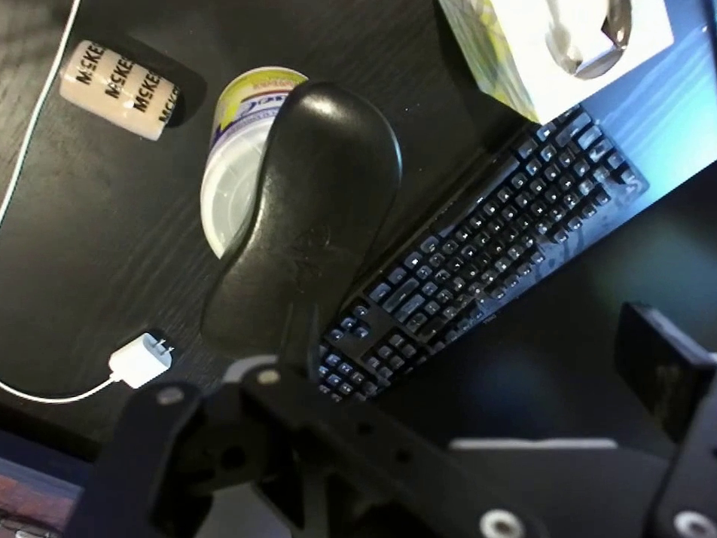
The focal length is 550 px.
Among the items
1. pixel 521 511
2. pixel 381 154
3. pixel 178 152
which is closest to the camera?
pixel 521 511

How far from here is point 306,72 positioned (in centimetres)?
49.6

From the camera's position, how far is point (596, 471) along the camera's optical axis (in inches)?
3.55

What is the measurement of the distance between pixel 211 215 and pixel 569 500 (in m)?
0.268

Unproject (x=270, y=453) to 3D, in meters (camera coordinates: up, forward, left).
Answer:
(-0.039, 0.116, 0.018)

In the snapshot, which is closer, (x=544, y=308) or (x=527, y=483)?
(x=527, y=483)

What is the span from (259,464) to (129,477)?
0.034 metres

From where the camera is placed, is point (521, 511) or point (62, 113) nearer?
point (521, 511)

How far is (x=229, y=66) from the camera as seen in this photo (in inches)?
19.03

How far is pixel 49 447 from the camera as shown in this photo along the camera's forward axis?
0.631 metres

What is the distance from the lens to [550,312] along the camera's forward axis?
0.510 meters

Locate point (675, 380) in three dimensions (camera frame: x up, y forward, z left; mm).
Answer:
(-27, 130, -76)

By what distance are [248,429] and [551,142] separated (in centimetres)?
50.2

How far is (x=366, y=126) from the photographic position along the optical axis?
27.0cm

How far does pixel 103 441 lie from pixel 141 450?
64.0 cm

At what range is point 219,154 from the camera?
12.36 inches

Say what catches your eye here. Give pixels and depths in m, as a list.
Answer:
- brown packet (120, 90): 0.432 m
- smooth black eyeglass case (312, 223): 0.283 m

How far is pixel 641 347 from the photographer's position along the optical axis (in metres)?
0.147
